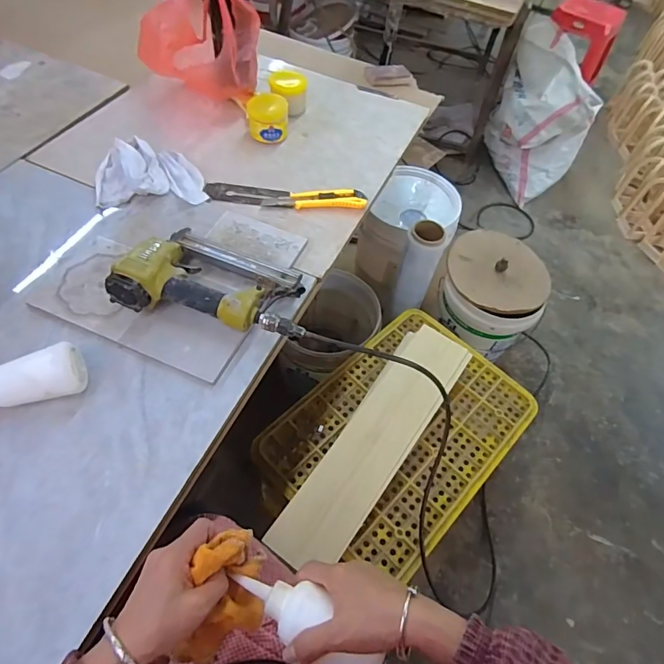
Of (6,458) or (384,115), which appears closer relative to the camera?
(6,458)

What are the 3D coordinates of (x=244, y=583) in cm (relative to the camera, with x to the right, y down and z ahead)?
(-8.4, 24.2, 42.6)

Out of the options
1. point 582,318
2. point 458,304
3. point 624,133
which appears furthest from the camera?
point 624,133

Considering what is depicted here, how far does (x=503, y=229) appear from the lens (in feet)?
6.030

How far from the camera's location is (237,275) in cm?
68.0

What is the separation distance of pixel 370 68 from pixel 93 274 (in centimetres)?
86.4

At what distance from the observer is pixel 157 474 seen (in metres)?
0.517

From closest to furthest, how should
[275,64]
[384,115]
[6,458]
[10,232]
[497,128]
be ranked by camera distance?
1. [6,458]
2. [10,232]
3. [384,115]
4. [275,64]
5. [497,128]

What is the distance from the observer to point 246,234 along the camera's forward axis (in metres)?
0.736

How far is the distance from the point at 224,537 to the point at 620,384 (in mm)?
1526

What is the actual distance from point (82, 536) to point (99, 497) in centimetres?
4.1

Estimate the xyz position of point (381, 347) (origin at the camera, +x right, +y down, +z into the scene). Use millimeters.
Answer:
(126, 40, 1125)

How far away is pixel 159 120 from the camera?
0.935m

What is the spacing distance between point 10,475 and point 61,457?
5.4 cm

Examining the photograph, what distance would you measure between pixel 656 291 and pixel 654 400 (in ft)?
1.829

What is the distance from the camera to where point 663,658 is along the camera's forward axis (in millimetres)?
1055

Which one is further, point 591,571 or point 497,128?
point 497,128

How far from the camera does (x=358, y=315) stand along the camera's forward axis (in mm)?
1366

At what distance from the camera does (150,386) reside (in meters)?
0.579

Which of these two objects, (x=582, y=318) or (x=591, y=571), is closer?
(x=591, y=571)

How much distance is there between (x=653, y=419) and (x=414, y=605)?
4.552 ft

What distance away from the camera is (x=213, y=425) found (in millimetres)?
552

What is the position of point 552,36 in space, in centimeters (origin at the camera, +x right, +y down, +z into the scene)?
(83.6, -112.1, 167.7)
